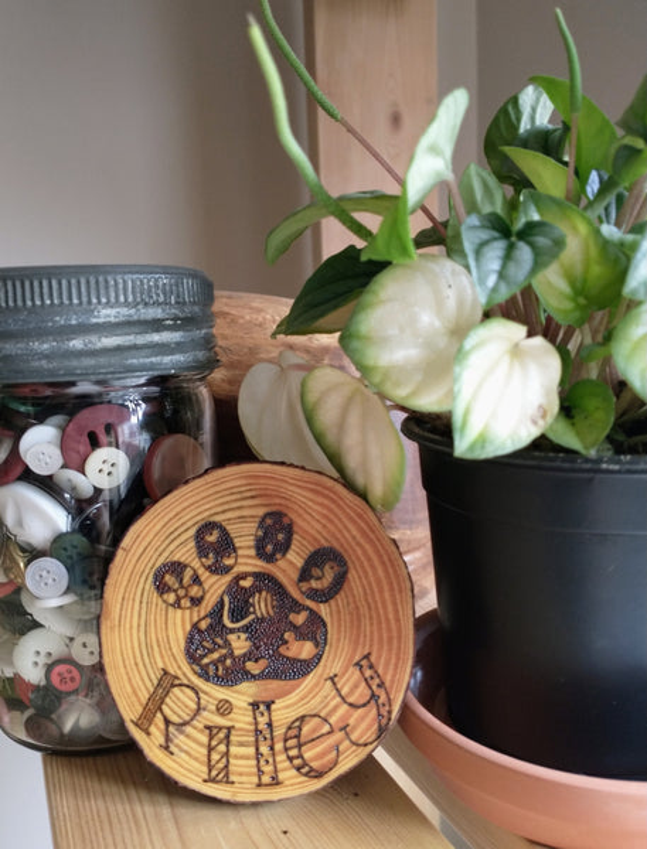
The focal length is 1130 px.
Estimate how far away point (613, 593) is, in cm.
25.9
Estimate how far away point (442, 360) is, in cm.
25.1
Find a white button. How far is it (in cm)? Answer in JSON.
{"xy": [37, 654], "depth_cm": 30.9}
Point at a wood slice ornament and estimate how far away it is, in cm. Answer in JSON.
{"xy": [258, 633], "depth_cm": 29.9}
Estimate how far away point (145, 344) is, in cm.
30.8
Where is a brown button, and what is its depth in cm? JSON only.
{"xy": [98, 433], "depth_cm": 30.9}
